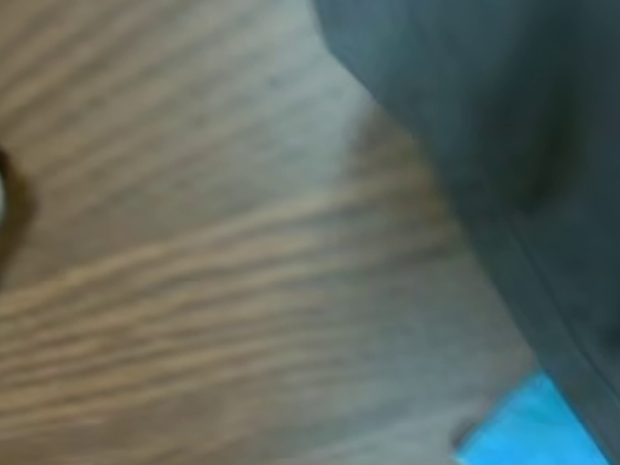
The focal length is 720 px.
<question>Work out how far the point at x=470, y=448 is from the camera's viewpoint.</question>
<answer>0.221 meters</answer>
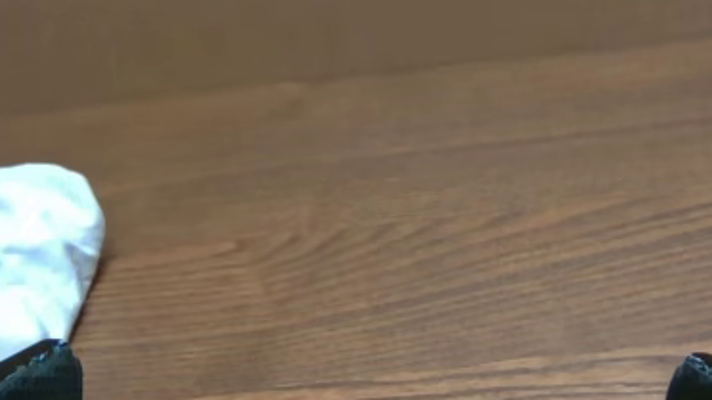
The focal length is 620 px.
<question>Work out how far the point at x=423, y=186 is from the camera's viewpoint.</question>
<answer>0.433 meters</answer>
